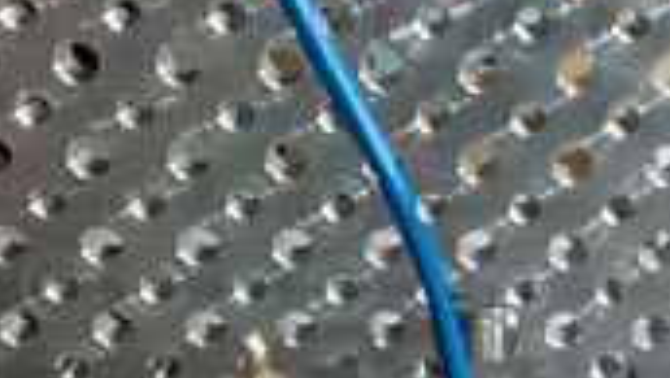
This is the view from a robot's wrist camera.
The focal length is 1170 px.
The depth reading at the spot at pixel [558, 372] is 265 millimetres.
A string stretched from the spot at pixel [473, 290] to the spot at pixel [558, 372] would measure 29 millimetres.
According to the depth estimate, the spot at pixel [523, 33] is 237 millimetres from the camera.
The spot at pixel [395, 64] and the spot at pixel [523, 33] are 27 millimetres apart.
